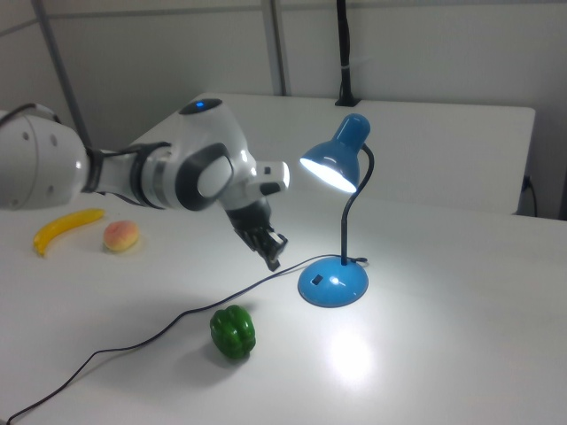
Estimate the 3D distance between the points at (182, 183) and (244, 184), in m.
0.131
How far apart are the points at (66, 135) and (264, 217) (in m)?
0.390
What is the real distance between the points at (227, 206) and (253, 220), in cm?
5.3
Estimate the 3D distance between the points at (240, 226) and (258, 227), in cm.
3.0
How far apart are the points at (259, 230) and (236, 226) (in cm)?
4.0
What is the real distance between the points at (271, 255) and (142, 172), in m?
0.287
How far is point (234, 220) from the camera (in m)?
0.910
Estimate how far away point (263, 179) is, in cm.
86.0
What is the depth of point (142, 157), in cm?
79.9
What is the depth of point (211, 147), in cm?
78.2
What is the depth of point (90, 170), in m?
0.746
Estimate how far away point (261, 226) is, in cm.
91.5
